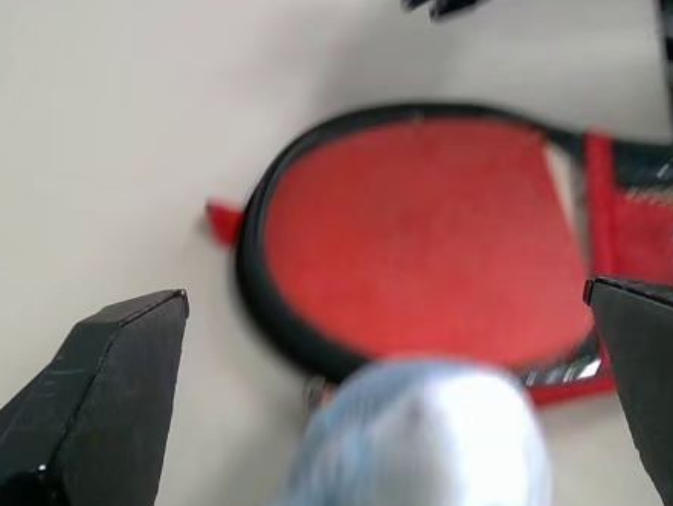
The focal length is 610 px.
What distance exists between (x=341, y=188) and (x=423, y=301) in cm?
7.3

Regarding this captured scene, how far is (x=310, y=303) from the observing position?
245 mm

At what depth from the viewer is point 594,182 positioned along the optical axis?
0.270 metres

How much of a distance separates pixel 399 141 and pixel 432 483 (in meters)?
0.200

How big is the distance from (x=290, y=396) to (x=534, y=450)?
0.107 metres

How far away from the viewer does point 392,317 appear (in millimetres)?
241

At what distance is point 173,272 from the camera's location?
27.5 centimetres

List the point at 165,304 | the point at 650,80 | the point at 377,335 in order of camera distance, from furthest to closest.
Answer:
1. the point at 650,80
2. the point at 377,335
3. the point at 165,304

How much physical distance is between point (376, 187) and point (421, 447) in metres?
0.165

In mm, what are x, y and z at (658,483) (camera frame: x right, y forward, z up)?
(45, 85, -32)

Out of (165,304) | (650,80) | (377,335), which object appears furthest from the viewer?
(650,80)

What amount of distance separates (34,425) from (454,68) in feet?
1.101

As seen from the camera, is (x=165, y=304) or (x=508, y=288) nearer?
(x=165, y=304)

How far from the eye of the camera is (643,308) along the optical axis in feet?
0.294

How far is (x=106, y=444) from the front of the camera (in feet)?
0.228

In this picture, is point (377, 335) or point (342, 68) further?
point (342, 68)

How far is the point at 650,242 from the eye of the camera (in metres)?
0.248

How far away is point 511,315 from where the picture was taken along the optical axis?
23.9cm

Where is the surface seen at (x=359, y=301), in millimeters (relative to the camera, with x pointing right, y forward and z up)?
(9, 246, -20)

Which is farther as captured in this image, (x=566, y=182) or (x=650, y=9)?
(x=650, y=9)

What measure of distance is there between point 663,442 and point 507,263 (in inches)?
6.87

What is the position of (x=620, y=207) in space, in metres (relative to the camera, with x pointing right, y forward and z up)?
(0.124, 0.261, 0.020)

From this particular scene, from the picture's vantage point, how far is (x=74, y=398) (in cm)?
6.6
